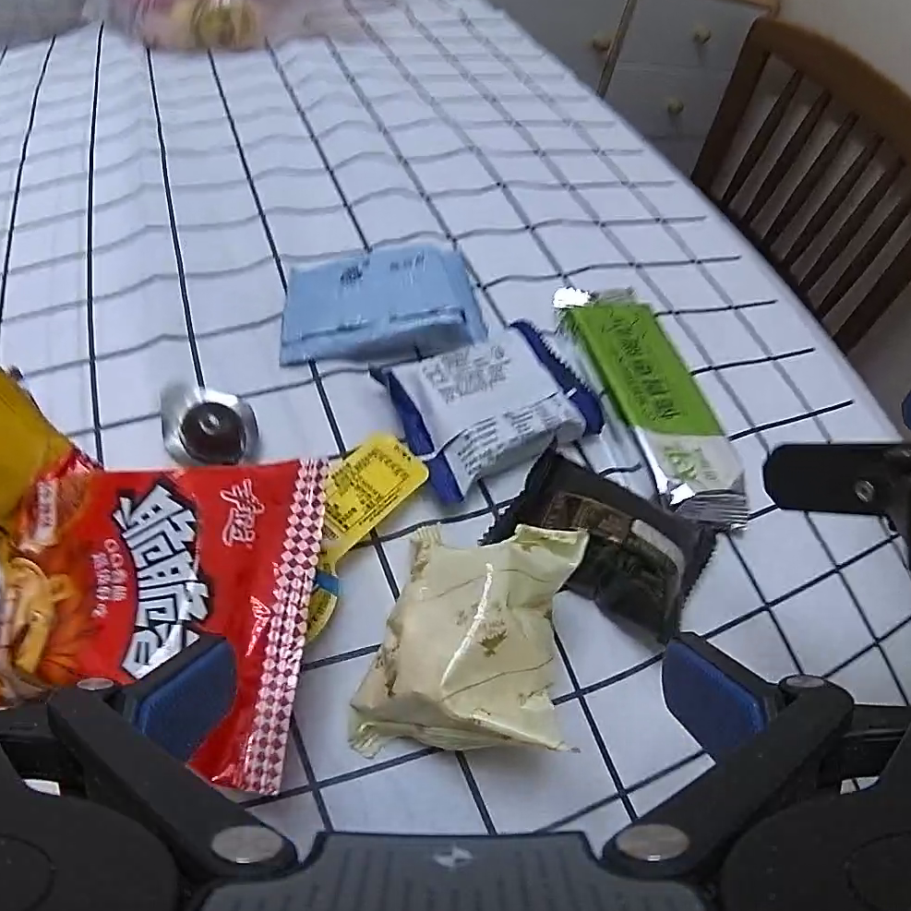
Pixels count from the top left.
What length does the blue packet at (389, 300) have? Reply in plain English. 83mm.
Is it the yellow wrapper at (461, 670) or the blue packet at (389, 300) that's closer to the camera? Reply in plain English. It looks like the yellow wrapper is nearer.
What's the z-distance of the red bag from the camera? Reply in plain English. 183mm from the camera.
